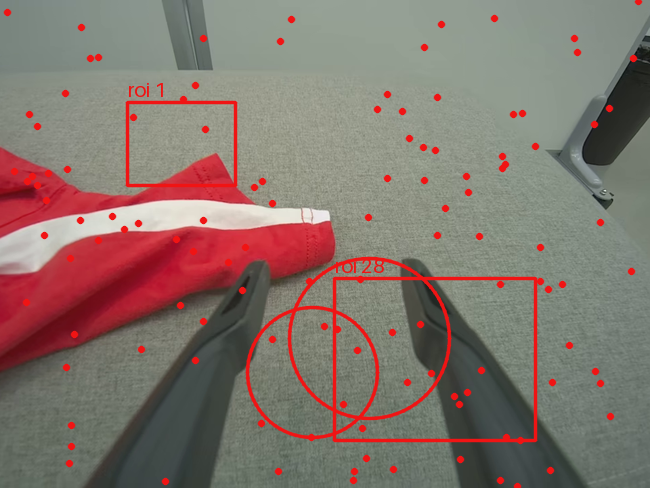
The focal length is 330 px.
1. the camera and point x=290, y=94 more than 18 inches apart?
No.
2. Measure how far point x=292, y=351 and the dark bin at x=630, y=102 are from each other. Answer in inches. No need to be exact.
44 inches.
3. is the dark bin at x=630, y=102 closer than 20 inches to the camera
No.
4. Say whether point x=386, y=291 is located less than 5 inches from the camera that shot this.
No.
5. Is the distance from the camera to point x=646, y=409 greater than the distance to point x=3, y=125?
No.
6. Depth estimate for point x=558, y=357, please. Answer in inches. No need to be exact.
7 inches.
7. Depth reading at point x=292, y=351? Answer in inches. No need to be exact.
6 inches.
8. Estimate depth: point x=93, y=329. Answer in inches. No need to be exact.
6 inches.
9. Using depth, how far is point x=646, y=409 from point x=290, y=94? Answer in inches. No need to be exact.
14 inches.
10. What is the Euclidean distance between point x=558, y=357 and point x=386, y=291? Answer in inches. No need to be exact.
4 inches.
